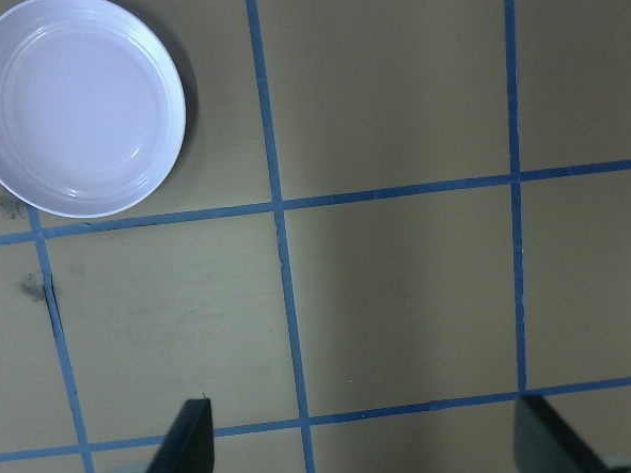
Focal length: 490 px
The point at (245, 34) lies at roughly 46 centimeters from the camera.
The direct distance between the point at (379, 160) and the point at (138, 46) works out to 25 centimeters.
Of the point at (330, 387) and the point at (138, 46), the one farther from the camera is the point at (330, 387).
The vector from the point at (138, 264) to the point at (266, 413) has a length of 21 centimeters.
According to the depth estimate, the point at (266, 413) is 54 centimeters from the camera.
